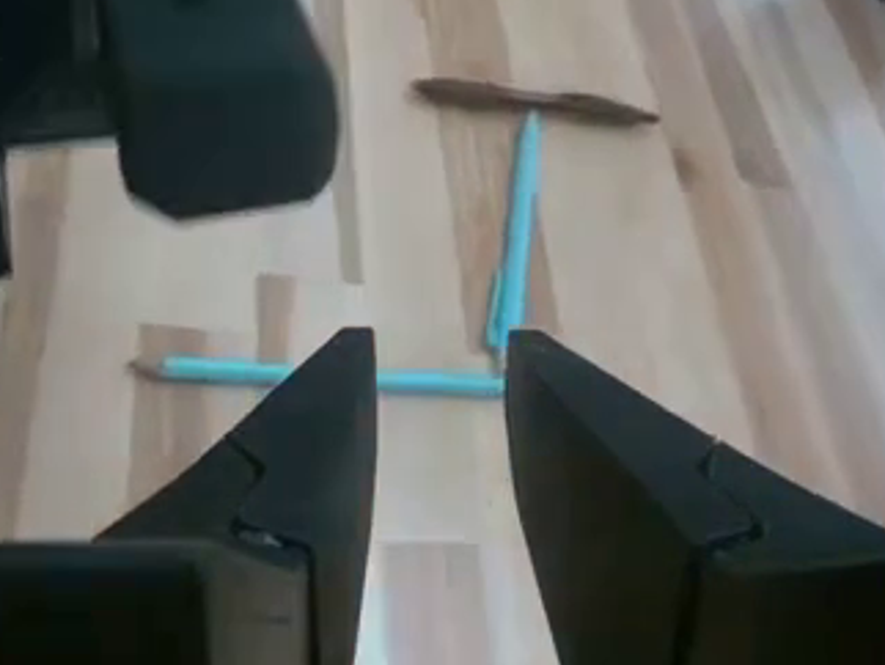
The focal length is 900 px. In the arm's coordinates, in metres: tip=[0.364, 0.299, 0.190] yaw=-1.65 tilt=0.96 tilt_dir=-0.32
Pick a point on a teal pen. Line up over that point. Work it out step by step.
Teal pen: at (180, 369)
Going straight down, the gripper lands at: (172, 607)
Offset right in the image ≈ -0.006 m
Offset up in the image ≈ 0.078 m
Image right, in the arm's axes = (cos(yaw), sin(yaw)) = (cos(-1.65), sin(-1.65)) = (-0.079, -0.997)
Image up, in the arm's axes = (-sin(yaw), cos(yaw)) = (0.997, -0.079)
Move = offset right × image right + offset up × image up = -0.006 × (-0.079, -0.997) + 0.078 × (0.997, -0.079) = (0.078, 0.000) m
Goal = tip + move = (0.364, 0.299) + (0.078, 0.000) = (0.442, 0.299) m
Distance to move = √(0.078² + 0.000²) = 0.078 m
Lined up to begin with (within 0.02 m)? 0.078 ≥ 0.02, so no
